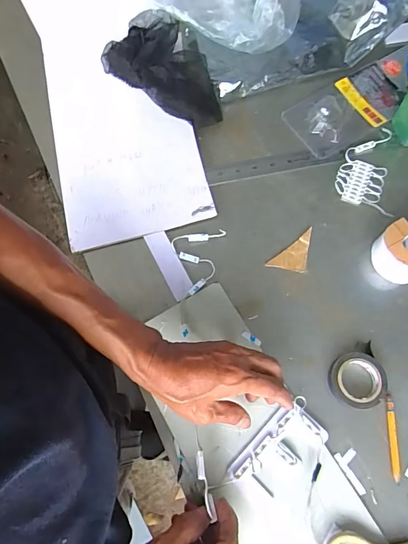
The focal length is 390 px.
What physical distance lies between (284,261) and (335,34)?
39.7cm

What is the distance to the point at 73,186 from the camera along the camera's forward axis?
54.9 cm

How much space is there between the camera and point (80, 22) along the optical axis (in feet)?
2.26

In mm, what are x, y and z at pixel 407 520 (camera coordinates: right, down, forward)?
(212, 259, 406)

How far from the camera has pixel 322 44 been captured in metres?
0.62

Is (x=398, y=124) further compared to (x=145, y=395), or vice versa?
(x=398, y=124)

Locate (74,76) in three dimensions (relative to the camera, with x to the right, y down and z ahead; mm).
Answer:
(-237, -357, 711)

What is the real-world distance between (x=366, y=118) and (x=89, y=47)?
488 millimetres

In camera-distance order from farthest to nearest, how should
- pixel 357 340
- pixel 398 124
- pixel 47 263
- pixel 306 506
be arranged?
pixel 398 124, pixel 357 340, pixel 306 506, pixel 47 263

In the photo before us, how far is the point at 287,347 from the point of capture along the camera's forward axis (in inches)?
18.69

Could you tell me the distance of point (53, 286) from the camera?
347mm

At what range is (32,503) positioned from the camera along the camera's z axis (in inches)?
9.92

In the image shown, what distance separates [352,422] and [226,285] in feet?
0.70

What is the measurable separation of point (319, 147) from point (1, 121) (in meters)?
1.48

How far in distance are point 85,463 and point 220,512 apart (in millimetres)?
150

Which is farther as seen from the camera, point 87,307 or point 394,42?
point 394,42

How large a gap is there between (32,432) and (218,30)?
0.58 metres

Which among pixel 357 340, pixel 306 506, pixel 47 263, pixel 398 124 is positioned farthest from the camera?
pixel 398 124

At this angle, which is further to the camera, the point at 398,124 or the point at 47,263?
the point at 398,124

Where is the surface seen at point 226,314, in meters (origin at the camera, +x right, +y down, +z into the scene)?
(0.028, 0.053, 0.482)

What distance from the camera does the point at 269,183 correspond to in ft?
1.81

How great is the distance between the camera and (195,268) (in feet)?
1.69

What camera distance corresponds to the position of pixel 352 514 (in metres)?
0.41
